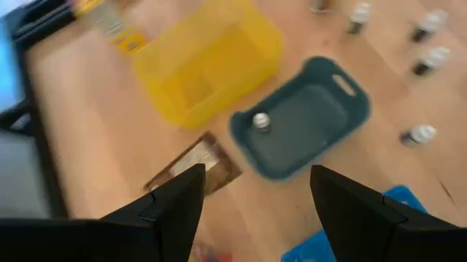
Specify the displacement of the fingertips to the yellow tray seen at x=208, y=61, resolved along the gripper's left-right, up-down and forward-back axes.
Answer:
Should be 5.6 cm left, 3.5 cm up and 30.5 cm forward.
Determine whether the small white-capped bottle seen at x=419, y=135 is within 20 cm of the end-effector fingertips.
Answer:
no
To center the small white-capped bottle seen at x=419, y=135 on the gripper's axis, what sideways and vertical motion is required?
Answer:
The in-plane displacement from the gripper axis to the small white-capped bottle seen at x=419, y=135 amounts to 20.3 cm right and 4.0 cm down.
